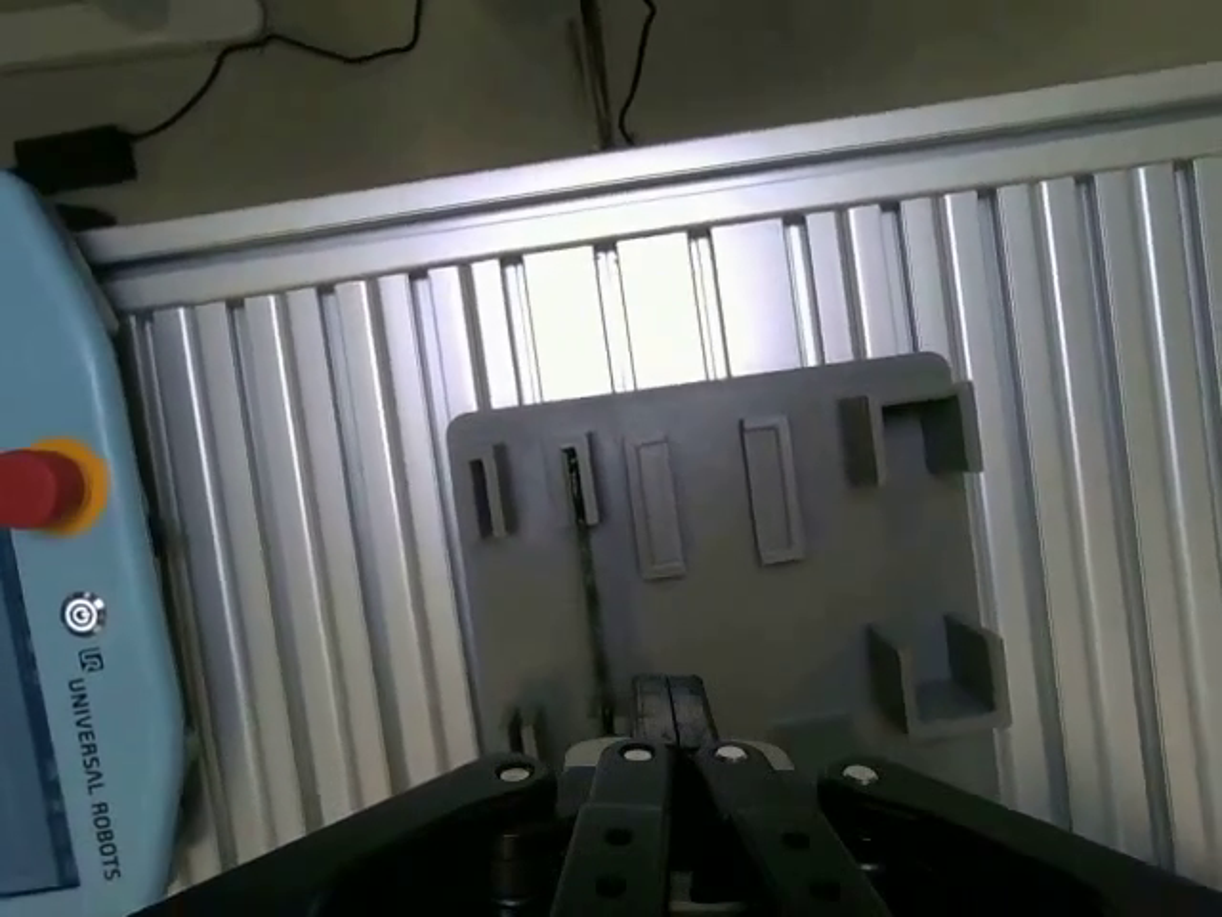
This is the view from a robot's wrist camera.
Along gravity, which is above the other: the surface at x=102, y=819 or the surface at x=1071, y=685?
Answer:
The surface at x=102, y=819
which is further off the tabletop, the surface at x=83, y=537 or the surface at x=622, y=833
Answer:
The surface at x=622, y=833
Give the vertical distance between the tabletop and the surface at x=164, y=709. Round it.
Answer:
Approx. 4 centimeters
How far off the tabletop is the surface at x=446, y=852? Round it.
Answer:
Approx. 23 centimeters
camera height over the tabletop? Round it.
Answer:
Approx. 32 centimeters
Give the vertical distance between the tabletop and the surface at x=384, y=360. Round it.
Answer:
Approx. 0 centimeters
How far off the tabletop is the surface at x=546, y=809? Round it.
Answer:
Approx. 22 centimeters
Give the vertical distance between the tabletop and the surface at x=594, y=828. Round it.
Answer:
Approx. 23 centimeters
